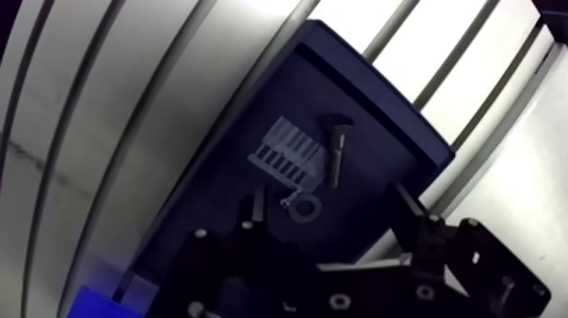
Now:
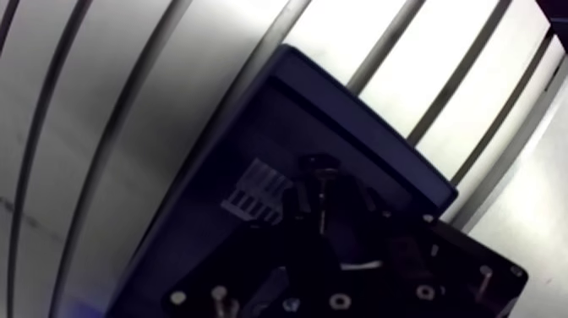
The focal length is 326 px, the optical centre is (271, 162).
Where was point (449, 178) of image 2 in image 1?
[449, 142]
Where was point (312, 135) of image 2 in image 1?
[330, 98]
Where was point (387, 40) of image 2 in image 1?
[395, 21]
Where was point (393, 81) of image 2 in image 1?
[399, 56]
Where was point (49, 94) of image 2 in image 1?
[91, 57]
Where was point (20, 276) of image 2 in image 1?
[42, 238]
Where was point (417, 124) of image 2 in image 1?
[419, 95]
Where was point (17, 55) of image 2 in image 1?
[62, 21]
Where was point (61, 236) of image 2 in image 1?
[90, 193]
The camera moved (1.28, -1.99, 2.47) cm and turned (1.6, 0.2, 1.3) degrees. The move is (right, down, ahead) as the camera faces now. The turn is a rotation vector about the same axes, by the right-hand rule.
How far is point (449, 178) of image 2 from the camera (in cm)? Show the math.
In image 1: (449, 142)
Lens distortion: too large to triangulate
Estimated depth ≈ 19.3 cm
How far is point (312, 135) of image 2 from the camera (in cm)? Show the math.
In image 1: (330, 98)
Lens distortion: small
Corrected for the turn = (330, 98) rotated by (-1.6, -0.2, -1.3) degrees = (327, 106)
Parallax in y = 106 - 135 = -29 px
Pixels from centre = 106 - 162 = -56 px
Depth = (focal length · move down - pixels from centre · move ahead) / parallax = (326 · (-1.99) - (-56) · 2.47) / (-29) = (-648.74 - (-138.32)) / (-29) = -510.42 / (-29) = 17.6 cm
